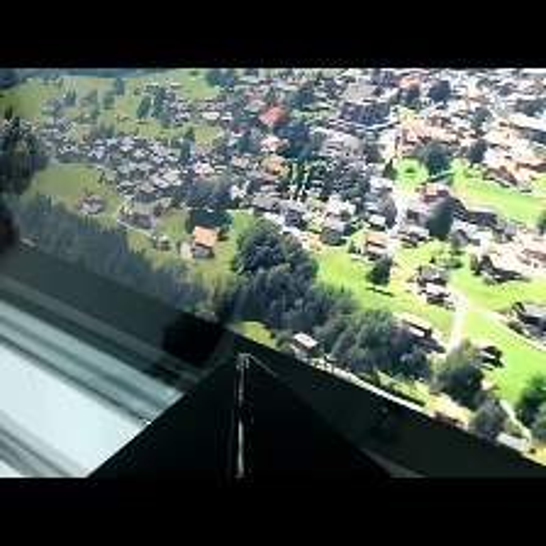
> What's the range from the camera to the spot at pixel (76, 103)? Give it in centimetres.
Looks like 59.1 centimetres.
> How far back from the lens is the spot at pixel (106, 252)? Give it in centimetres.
55.4 centimetres, roughly.
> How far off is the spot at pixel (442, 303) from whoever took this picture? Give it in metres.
I'd say 0.386 metres.
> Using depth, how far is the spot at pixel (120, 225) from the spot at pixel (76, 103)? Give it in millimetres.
Around 152 millimetres.
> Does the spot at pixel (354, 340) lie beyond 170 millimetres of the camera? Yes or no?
Yes.
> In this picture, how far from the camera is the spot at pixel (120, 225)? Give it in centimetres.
It's 54.7 centimetres away.
